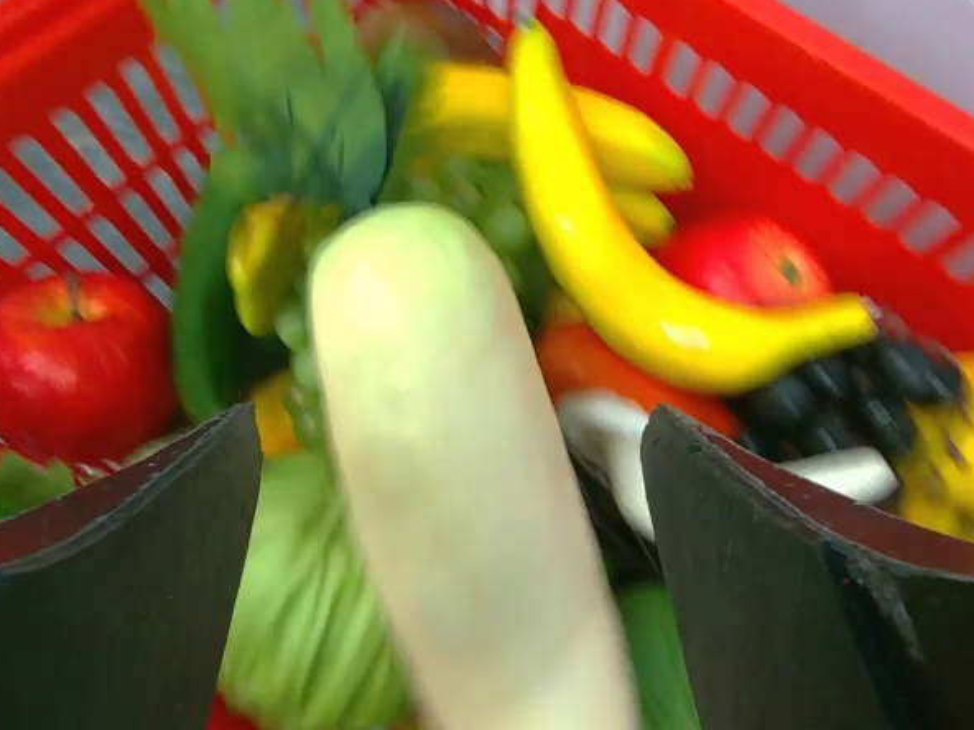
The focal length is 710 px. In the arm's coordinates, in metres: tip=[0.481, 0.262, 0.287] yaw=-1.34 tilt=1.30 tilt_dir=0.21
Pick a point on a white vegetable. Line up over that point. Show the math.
White vegetable: at (469, 520)
Where the gripper would land: (444, 465)
Gap right in the image ≈ 0.007 m
Gap up in the image ≈ -0.013 m
Image right, in the arm's axes = (cos(yaw), sin(yaw)) = (cos(-1.34), sin(-1.34)) = (0.229, -0.973)
Image up, in the arm's axes = (-sin(yaw), cos(yaw)) = (0.973, 0.229)
Move = gap right * image right + gap up * image up = 0.007 * (0.229, -0.973) + (-0.013) * (0.973, 0.229) = (-0.011, -0.010) m
Target = tip + move = (0.481, 0.262) + (-0.011, -0.010) = (0.470, 0.252) m
Length of the move = sqrt((-0.011)^2 + (-0.010)^2) = 0.015 m
Lined up already (within 0.02 m)? 0.015 < 0.02, so yes
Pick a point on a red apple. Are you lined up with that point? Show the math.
Red apple: at (71, 336)
Where the gripper would land: (444, 465)
Gap right in the image ≈ -0.135 m
Gap up in the image ≈ 0.062 m
Image right, in the arm's axes = (cos(yaw), sin(yaw)) = (cos(-1.34), sin(-1.34)) = (0.229, -0.973)
Image up, in the arm's axes = (-sin(yaw), cos(yaw)) = (0.973, 0.229)
Move = gap right * image right + gap up * image up = -0.135 * (0.229, -0.973) + 0.062 * (0.973, 0.229) = (0.029, 0.146) m
Target = tip + move = (0.481, 0.262) + (0.029, 0.146) = (0.510, 0.408) m
Length of the move = sqrt(0.029^2 + 0.146^2) = 0.149 m
Lined up (within 0.02 m)? 0.149 >= 0.02, so no
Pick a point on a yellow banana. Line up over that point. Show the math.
Yellow banana: at (716, 347)
Where the gripper would land: (444, 465)
Gap right in the image ≈ 0.094 m
Gap up in the image ≈ 0.049 m
Image right, in the arm's axes = (cos(yaw), sin(yaw)) = (cos(-1.34), sin(-1.34)) = (0.229, -0.973)
Image up, in the arm's axes = (-sin(yaw), cos(yaw)) = (0.973, 0.229)
Move = gap right * image right + gap up * image up = 0.094 * (0.229, -0.973) + 0.049 * (0.973, 0.229) = (0.069, -0.080) m
Target = tip + move = (0.481, 0.262) + (0.069, -0.080) = (0.550, 0.182) m
Length of the move = sqrt(0.069^2 + (-0.080)^2) = 0.106 m
Lined up already (within 0.02 m)? 0.106 >= 0.02, so no
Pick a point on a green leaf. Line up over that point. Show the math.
Green leaf: at (18, 487)
Where the gripper would land: (444, 465)
Gap right in the image ≈ -0.132 m
Gap up in the image ≈ 0.002 m
Image right, in the arm's axes = (cos(yaw), sin(yaw)) = (cos(-1.34), sin(-1.34)) = (0.229, -0.973)
Image up, in the arm's axes = (-sin(yaw), cos(yaw)) = (0.973, 0.229)
Move = gap right * image right + gap up * image up = -0.132 * (0.229, -0.973) + 0.002 * (0.973, 0.229) = (-0.028, 0.129) m
Target = tip + move = (0.481, 0.262) + (-0.028, 0.129) = (0.453, 0.391) m
Length of the move = sqrt((-0.028)^2 + 0.129^2) = 0.132 m
Lined up already (within 0.02 m)? 0.132 >= 0.02, so no
